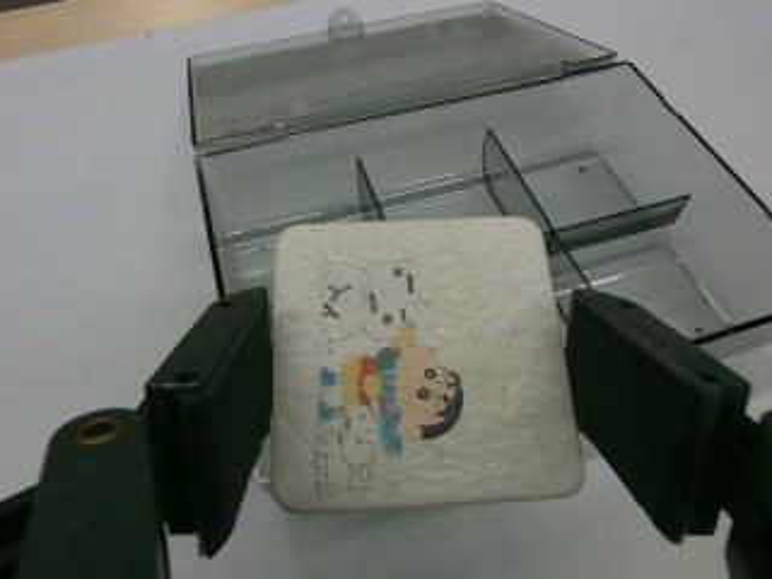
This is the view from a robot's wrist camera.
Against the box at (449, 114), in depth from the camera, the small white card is closer.
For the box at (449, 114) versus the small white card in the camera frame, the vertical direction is up.
